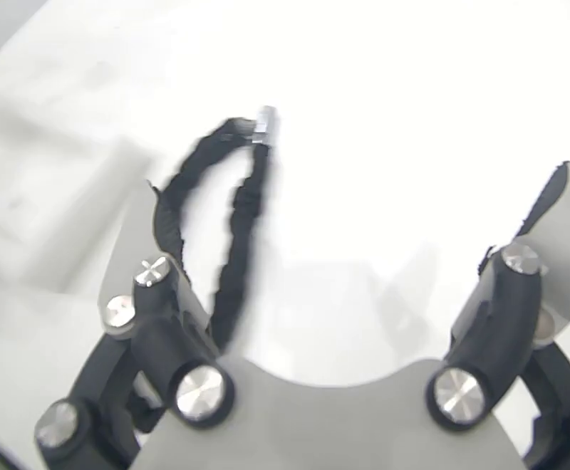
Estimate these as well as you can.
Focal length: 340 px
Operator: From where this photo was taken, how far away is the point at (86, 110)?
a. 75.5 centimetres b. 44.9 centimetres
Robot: b.
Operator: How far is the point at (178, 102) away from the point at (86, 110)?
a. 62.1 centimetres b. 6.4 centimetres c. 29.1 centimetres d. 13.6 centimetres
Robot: d.
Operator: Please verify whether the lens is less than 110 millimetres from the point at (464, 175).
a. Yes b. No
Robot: b.
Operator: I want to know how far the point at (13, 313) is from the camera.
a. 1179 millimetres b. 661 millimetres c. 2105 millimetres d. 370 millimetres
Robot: d.
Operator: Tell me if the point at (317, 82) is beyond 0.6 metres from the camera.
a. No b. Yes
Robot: a.
